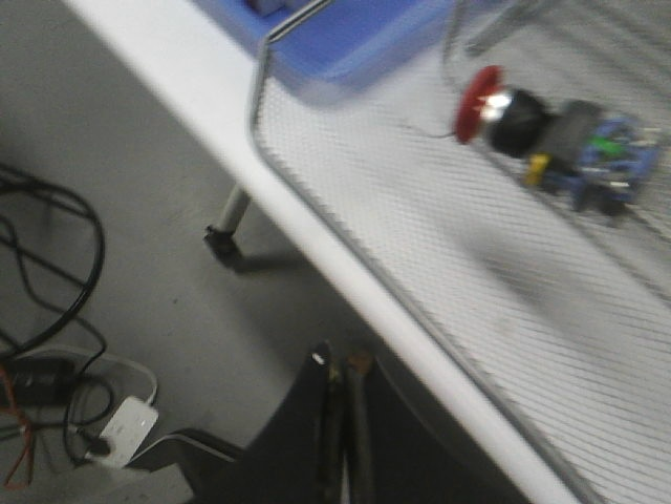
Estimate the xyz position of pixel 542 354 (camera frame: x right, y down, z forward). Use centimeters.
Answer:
(11.2, 6.1, 27.7)

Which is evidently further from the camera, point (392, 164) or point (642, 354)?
point (392, 164)

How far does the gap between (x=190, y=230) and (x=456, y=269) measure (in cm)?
112.1

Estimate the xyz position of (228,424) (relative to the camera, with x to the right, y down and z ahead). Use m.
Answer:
(-0.220, 0.388, 1.092)

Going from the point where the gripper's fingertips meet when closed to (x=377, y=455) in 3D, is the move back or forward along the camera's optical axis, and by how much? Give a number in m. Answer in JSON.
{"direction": "back", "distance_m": 0.046}

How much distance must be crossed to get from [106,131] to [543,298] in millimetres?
1490

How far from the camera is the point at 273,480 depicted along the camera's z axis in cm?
6.5

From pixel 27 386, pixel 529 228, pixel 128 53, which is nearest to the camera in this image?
pixel 529 228

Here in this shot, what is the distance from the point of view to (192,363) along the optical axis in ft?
3.828

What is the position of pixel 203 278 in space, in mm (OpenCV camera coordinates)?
(-315, 95, 1265)

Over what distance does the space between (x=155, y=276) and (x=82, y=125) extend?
0.579 m

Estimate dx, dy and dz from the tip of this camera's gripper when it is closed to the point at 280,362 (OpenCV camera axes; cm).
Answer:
(-11.9, 24.1, 103.4)

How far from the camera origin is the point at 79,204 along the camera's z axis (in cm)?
140.2

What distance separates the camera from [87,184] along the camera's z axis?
1.434 m

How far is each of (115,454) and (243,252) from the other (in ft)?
1.688

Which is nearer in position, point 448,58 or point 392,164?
point 392,164

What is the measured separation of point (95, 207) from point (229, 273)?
435mm

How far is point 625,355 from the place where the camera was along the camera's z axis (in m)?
0.273

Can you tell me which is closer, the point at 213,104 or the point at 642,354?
the point at 642,354

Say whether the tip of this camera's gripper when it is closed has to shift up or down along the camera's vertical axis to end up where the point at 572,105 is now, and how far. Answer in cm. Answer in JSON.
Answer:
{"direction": "up", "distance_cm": 8.7}

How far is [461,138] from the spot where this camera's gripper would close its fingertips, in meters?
0.159

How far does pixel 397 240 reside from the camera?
31.6 cm

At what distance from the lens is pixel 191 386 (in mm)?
1141

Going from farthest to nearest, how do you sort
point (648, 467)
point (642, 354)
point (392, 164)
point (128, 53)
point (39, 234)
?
point (39, 234) > point (128, 53) > point (392, 164) > point (642, 354) > point (648, 467)

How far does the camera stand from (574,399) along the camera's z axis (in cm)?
26.5

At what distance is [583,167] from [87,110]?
5.340ft

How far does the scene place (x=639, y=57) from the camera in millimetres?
359
